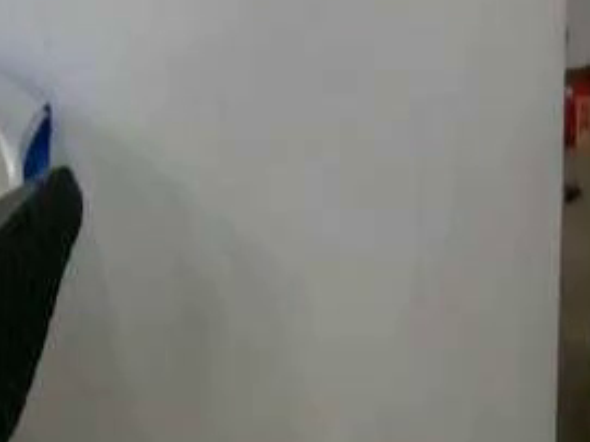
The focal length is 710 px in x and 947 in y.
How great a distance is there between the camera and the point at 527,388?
1.860 feet

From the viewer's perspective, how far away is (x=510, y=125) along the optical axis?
0.531 metres

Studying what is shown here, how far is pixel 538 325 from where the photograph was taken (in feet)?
1.833

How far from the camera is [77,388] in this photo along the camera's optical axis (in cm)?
53.1

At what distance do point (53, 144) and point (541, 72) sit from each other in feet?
1.179

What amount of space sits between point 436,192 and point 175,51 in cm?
20.9

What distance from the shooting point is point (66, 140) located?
1.632ft

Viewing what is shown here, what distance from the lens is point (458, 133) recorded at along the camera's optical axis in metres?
0.527

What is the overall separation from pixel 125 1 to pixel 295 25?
0.390 ft

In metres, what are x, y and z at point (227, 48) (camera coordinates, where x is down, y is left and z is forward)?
(-0.091, 0.048, 0.498)

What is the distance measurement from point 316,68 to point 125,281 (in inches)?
7.17

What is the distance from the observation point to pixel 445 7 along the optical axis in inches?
20.06

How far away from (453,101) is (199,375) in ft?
0.807

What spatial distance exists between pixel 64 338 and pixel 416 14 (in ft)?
1.028

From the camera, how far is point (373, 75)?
0.513m

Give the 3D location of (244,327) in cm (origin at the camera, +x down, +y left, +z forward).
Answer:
(6.0, 3.7, 53.6)

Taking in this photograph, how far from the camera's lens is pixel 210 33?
0.495 m

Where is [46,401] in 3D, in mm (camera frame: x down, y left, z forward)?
(101, 185, 530)
